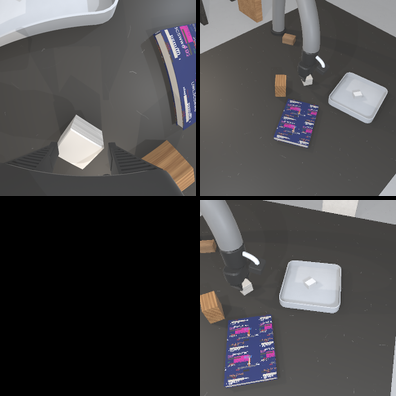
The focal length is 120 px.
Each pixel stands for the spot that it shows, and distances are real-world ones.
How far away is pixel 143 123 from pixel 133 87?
52 mm

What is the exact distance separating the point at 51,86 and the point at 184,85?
0.557ft

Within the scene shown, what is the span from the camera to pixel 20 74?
0.131 meters

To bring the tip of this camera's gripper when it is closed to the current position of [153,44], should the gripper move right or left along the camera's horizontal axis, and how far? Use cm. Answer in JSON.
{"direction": "right", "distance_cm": 8.8}

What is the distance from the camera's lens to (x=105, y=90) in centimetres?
14.0

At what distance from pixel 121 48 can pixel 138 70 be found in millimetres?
33

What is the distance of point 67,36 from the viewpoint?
12.4 centimetres

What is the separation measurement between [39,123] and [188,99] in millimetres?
208

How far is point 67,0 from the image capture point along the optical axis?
4.35 inches

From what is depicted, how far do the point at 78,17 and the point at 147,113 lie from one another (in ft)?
0.464

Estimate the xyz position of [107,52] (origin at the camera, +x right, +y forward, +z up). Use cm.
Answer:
(1.2, 13.1, 5.3)

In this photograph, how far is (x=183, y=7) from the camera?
0.381 feet

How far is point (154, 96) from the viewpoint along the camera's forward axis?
5.66 inches

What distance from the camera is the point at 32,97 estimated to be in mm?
138

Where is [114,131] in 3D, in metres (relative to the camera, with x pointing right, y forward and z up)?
(0.022, 0.152, -0.044)

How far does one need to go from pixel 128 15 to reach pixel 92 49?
6.8 cm

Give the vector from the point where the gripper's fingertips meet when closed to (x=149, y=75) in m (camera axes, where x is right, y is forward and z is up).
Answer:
(0.080, 0.027, 0.081)

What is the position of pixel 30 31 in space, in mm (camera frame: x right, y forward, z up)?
(-78, 106, 79)

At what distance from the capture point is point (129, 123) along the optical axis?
150 millimetres

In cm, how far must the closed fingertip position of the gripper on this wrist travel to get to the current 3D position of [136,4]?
18.9

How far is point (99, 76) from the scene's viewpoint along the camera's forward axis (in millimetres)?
136
